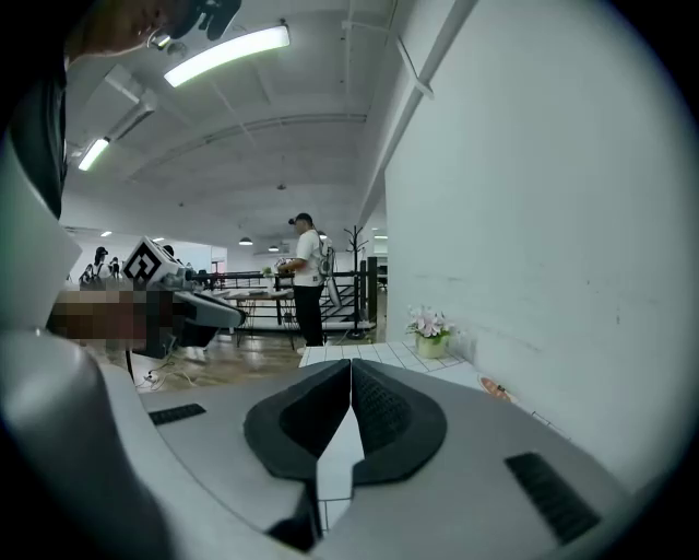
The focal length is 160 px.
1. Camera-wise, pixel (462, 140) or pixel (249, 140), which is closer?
Pixel (462, 140)
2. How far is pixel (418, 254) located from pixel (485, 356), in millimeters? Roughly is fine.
670 millimetres
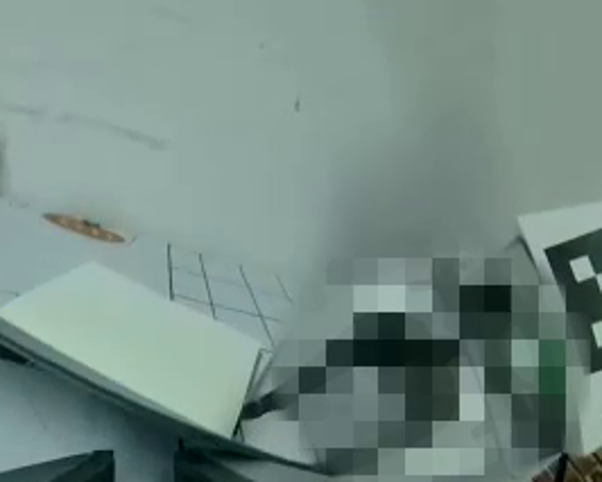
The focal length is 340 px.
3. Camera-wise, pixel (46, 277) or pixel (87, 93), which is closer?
Pixel (46, 277)
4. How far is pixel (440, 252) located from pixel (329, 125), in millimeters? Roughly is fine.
327 millimetres
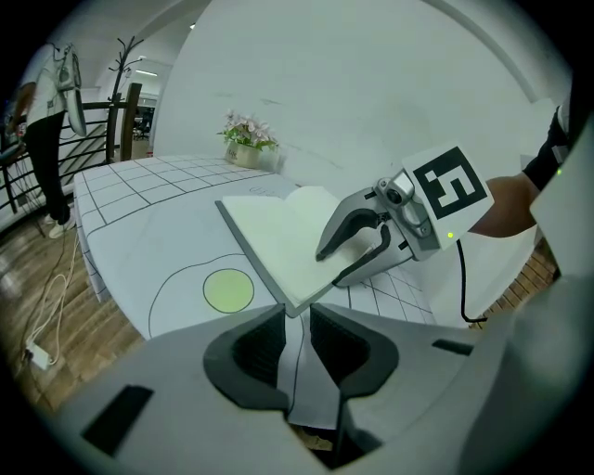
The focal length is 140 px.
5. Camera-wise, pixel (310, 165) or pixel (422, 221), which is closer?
Pixel (422, 221)
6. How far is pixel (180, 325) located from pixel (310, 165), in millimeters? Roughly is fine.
615 millimetres
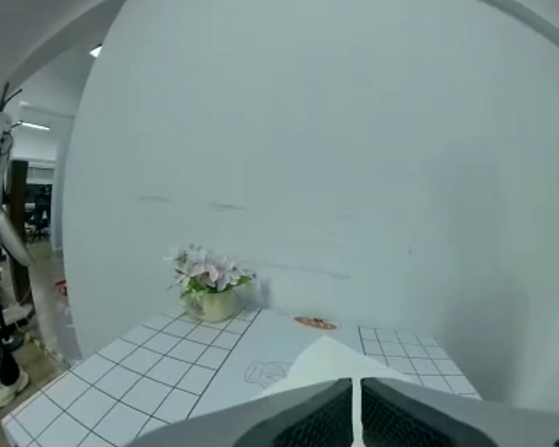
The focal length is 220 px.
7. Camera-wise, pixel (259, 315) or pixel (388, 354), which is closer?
Pixel (388, 354)
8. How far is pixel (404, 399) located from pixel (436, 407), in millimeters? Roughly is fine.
15 millimetres
